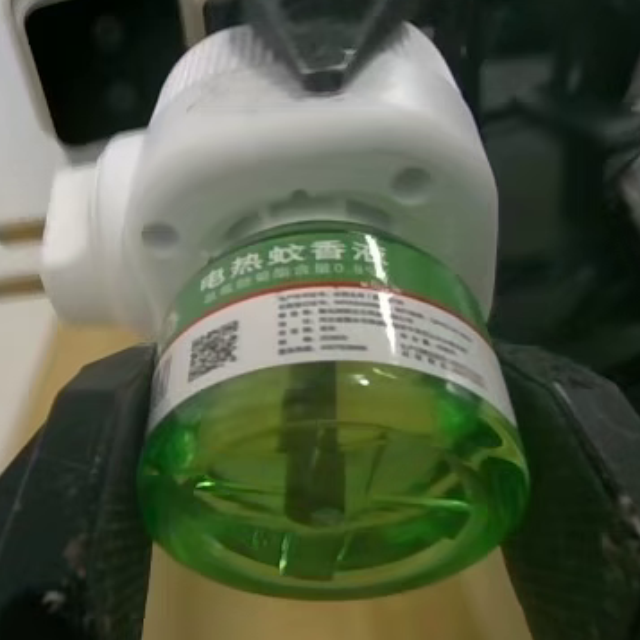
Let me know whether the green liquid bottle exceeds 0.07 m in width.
no
